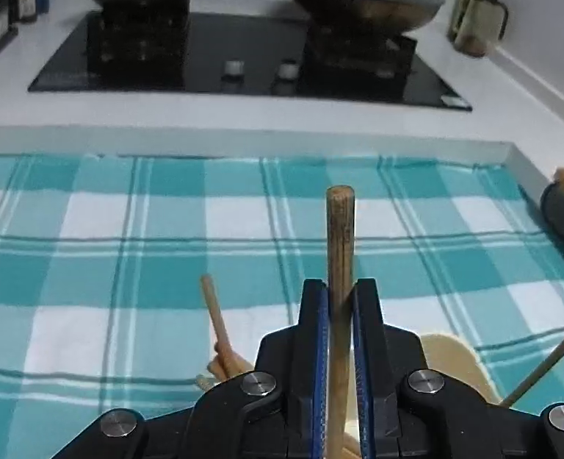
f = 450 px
Input: Between pixel (65, 218) and pixel (3, 74), which is at greater depth? Tell me briefly.
Output: Pixel (3, 74) is deeper.
Input: Depth estimate for pixel (236, 209), please. Tell me briefly.
Output: Depth: 0.549 m.
Input: What depth does the camera see pixel (486, 125) at? Tell me briefly.
Output: The depth is 0.710 m.
Input: Distance, pixel (3, 74) to pixel (65, 218)? Tell me briefly.
Output: approx 0.347 m
Input: What's the distance between pixel (236, 209) and pixel (352, 175)? Tell me briefly.
Output: 0.183 m or so.
Input: Give me the direct distance from pixel (139, 143) to pixel (73, 66). Tell me briefly.
Output: About 0.228 m, straight-line.
Input: From the camera, how far is pixel (139, 143)? Tell me briefly.
Output: 0.581 m from the camera.
Input: How far back from the lens is pixel (352, 175)? Tell me briefly.
Output: About 0.632 m from the camera.
